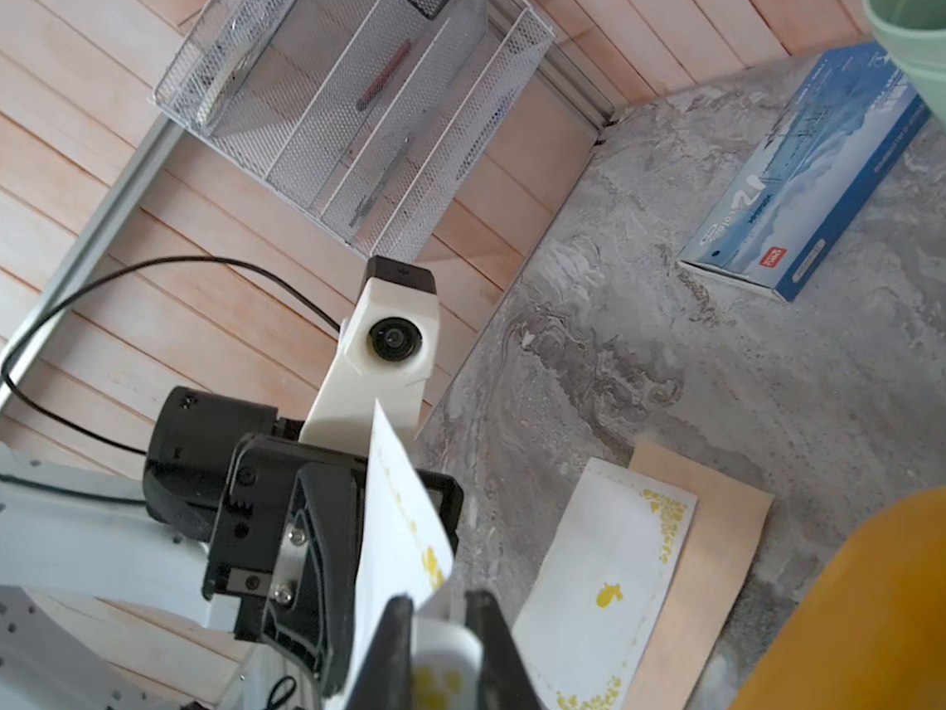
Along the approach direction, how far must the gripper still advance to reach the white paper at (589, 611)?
0.17 m ahead.
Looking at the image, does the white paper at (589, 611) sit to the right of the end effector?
yes
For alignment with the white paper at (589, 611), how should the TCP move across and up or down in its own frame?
Move the gripper 0.09 m right and 0.22 m down.
